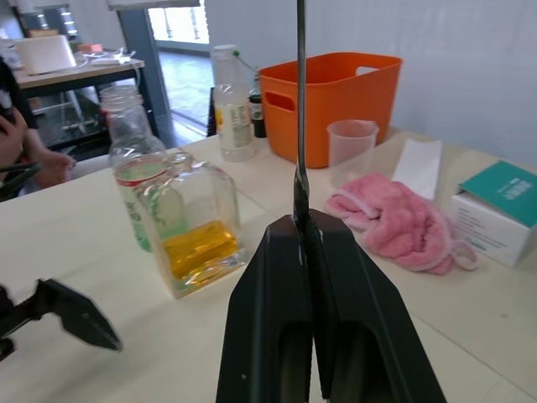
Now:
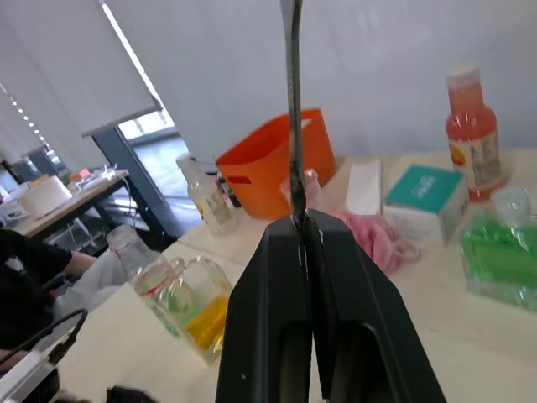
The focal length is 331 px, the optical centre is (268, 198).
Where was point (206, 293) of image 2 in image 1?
[203, 211]
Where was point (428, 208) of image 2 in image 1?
[516, 216]
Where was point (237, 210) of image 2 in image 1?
[257, 140]
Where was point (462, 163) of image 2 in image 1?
out of view
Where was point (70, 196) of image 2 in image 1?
[73, 65]
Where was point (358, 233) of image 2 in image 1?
[412, 213]
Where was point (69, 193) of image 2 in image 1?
[73, 61]
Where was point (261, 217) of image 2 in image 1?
[285, 157]
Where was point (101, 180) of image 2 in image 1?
[113, 62]
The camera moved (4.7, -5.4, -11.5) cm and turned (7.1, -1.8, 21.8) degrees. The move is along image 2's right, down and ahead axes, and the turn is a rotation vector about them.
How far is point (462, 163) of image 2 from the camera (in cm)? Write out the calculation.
Match in image 1: out of view, so can't triangulate
Depth ≈ 47.3 cm
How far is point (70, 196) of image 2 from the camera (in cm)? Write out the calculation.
Match in image 1: (73, 65)
Lens distortion: small
Without the rotation = (73, 65) rotated by (-7.1, 1.8, -21.8) degrees = (65, 187)
Parallax in y = 187 − 196 = -9 px, too small to triangulate
Depth ≈ 182.7 cm
